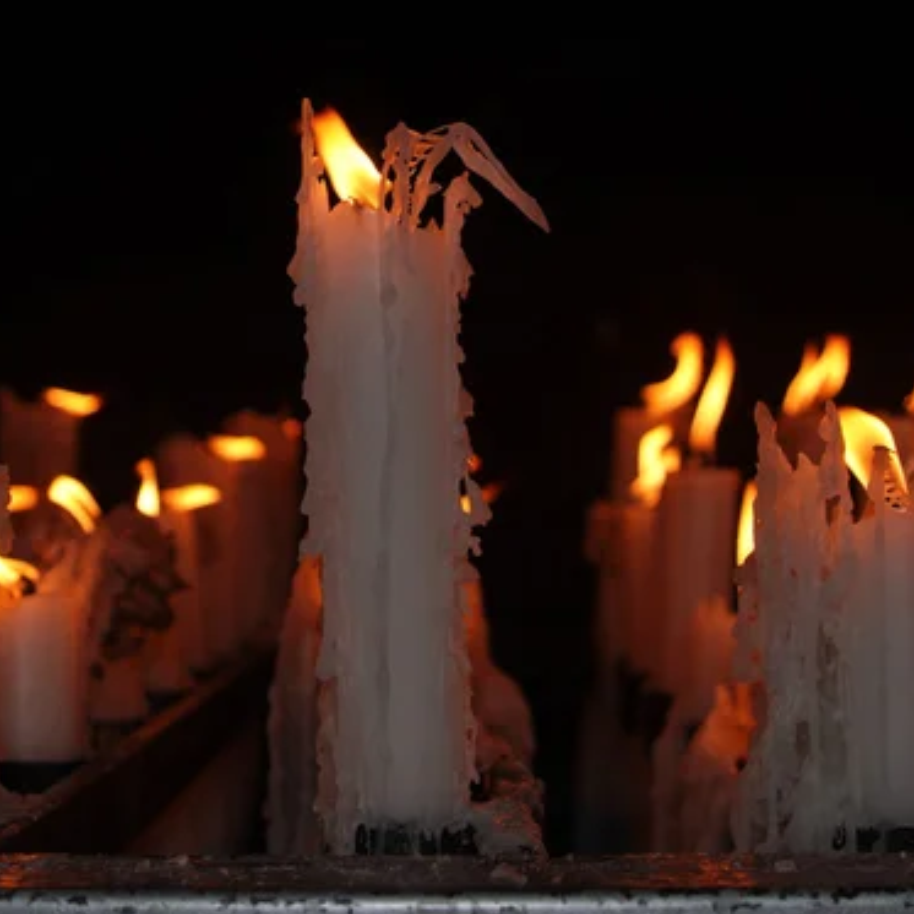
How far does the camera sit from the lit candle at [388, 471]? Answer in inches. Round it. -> About 32 inches.
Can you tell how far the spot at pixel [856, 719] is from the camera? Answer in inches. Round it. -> About 33 inches.
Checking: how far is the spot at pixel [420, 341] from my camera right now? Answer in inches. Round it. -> About 32 inches.
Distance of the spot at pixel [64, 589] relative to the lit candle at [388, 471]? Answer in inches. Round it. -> About 14 inches.
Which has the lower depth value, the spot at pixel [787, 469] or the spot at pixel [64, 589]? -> The spot at pixel [787, 469].
